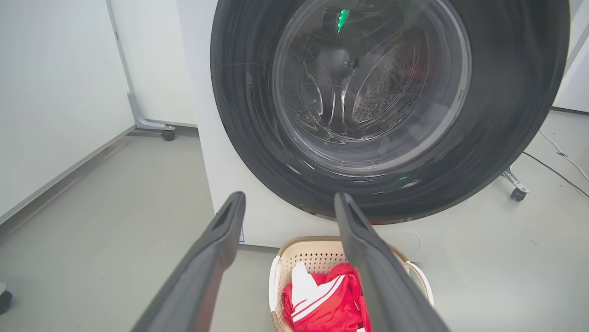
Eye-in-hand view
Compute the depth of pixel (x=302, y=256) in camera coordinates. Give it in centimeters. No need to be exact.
Its depth is about 49cm.
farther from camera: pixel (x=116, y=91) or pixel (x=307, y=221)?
Pixel (x=116, y=91), it's more distant.
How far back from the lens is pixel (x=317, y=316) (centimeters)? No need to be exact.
I'd say 40cm.
